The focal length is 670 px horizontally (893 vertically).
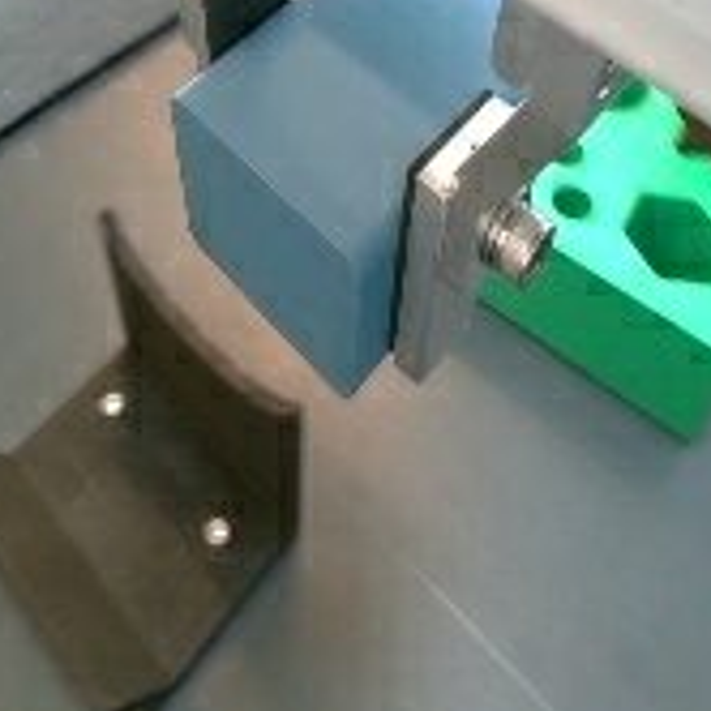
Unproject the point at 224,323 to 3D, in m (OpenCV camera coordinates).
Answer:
(-0.072, -0.013, 0.362)

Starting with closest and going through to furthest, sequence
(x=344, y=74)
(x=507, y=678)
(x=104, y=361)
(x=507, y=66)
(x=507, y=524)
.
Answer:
(x=507, y=66)
(x=344, y=74)
(x=507, y=678)
(x=507, y=524)
(x=104, y=361)

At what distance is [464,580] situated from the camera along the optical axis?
0.303 metres

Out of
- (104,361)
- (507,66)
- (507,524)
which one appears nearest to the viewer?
(507,66)

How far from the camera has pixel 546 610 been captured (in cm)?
30.0

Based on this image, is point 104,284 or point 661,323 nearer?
point 661,323

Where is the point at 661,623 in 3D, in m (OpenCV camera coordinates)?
(0.133, 0.088, 0.302)

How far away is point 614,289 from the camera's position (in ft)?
1.084

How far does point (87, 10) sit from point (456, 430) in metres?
0.332

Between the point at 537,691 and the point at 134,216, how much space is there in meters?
0.291

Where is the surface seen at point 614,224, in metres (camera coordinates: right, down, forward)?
(0.130, -0.049, 0.348)

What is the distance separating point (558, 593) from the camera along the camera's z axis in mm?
304

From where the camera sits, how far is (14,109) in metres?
0.418

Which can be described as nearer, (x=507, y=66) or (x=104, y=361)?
(x=507, y=66)

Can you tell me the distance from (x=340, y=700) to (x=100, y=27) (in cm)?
37.4

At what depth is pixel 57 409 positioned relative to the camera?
32.6 centimetres

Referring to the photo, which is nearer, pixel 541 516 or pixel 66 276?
pixel 541 516

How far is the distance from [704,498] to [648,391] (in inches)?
1.79

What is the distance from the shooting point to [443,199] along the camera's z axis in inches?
4.24

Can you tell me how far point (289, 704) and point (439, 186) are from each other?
20.9 centimetres

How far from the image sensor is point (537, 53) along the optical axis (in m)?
0.099

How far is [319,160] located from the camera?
0.125 meters

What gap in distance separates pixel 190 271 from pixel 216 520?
0.426 ft
